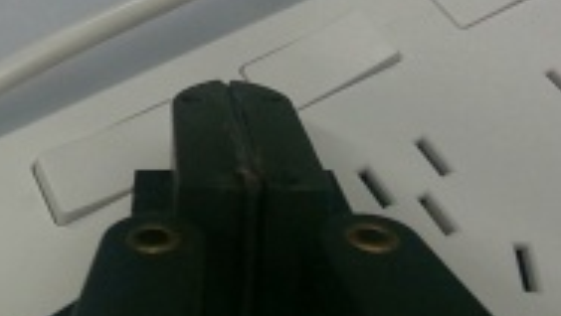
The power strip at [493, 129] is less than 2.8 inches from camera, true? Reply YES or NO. NO
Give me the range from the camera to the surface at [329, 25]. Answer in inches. 5.2 inches
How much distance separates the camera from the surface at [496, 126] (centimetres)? 12.7 centimetres
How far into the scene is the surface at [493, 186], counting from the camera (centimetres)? 12.2 centimetres
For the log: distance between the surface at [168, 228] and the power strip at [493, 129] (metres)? 0.075 metres
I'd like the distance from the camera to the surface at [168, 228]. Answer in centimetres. 7.3 centimetres
